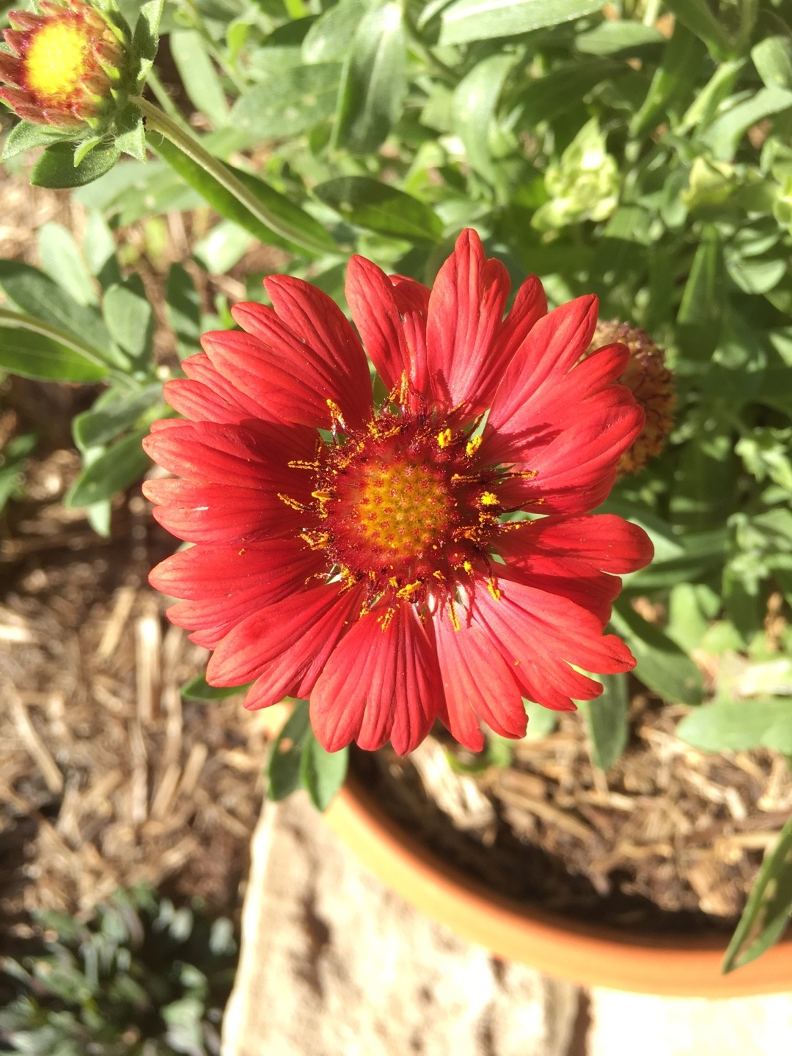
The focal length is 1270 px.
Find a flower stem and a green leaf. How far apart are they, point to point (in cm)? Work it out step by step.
Flower stem: at (223, 175), depth ≈ 17.3 cm
Green leaf: at (237, 209), depth ≈ 19.7 cm
Offset in the image plane ≈ 0.2 cm
Depth offset = 19.7 - 17.3 = 2.4 cm
Straight-line distance = sqrt(offset in the image plane^2 + depth offset^2) = sqrt(0.2^2 + 2.4^2) = 2.4 cm
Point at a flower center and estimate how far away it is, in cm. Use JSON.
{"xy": [405, 506], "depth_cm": 18.9}
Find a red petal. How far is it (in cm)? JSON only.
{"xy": [465, 323], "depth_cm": 17.3}
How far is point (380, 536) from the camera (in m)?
0.188
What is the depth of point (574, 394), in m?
0.168
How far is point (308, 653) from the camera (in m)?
0.180
